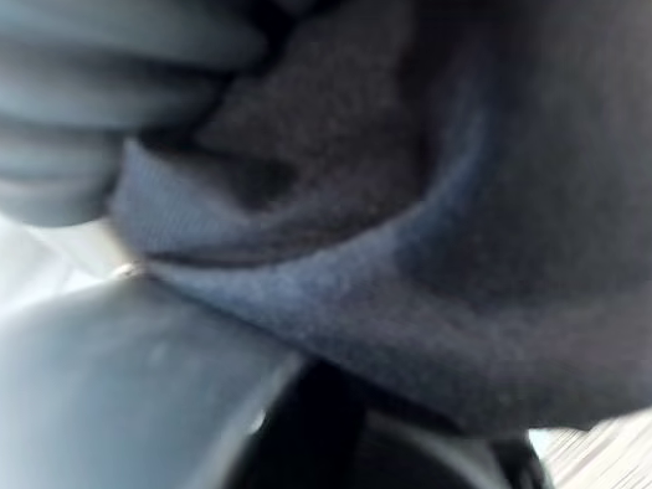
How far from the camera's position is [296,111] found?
62mm

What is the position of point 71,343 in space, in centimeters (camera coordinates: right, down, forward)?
(-4.2, 1.6, 6.1)

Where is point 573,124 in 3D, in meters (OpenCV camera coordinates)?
(0.036, -0.017, 0.056)

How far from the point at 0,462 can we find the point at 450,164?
0.091 meters

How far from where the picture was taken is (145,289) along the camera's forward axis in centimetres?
6.9

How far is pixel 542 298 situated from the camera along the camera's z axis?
0.056 m

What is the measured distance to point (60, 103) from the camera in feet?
0.191

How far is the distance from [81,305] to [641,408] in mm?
98

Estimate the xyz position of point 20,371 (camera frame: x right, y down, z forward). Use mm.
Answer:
(-62, 26, 74)

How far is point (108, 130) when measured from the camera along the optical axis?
2.46 inches

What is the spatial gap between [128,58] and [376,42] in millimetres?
37

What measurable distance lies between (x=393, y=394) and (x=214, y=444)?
0.028 meters

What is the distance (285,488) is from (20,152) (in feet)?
0.218

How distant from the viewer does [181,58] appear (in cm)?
5.9

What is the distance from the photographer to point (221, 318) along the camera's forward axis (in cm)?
6.3

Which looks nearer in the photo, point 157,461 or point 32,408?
point 157,461

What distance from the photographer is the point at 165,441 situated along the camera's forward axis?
4.8cm

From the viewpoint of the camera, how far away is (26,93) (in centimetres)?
5.7

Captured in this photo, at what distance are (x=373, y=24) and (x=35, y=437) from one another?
0.090m
